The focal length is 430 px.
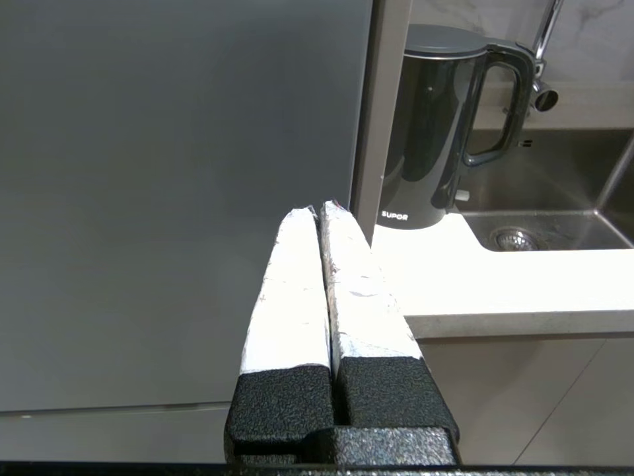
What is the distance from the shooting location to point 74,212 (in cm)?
27.9

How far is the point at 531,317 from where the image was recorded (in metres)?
0.487

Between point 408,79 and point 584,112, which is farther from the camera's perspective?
point 584,112

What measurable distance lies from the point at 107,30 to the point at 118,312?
212mm

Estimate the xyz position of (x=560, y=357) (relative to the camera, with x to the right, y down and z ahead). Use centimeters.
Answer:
(30.2, 15.0, 56.1)

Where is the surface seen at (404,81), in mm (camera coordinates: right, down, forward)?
(89, -160, 453)

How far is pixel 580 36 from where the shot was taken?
886mm

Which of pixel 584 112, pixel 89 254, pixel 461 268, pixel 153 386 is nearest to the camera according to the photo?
pixel 89 254

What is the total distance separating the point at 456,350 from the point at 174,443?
339mm

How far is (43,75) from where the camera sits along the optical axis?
0.745 feet

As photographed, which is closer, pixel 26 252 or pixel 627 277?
pixel 26 252

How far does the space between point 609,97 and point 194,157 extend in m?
0.989

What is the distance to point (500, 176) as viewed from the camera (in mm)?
945

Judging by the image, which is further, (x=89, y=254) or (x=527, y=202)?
(x=527, y=202)

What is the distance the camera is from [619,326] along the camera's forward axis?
50.8 centimetres

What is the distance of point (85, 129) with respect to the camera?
24.8 centimetres

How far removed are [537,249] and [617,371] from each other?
0.366 m

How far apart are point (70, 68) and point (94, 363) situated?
0.257m

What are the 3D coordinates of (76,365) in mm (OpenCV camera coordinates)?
(-216, 114, 365)

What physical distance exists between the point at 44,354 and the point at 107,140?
219mm

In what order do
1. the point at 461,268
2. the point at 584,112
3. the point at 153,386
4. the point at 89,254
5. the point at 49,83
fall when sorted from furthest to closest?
1. the point at 584,112
2. the point at 461,268
3. the point at 153,386
4. the point at 89,254
5. the point at 49,83

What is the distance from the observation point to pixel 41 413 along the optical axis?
40.6 cm

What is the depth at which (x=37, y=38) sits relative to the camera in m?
0.217
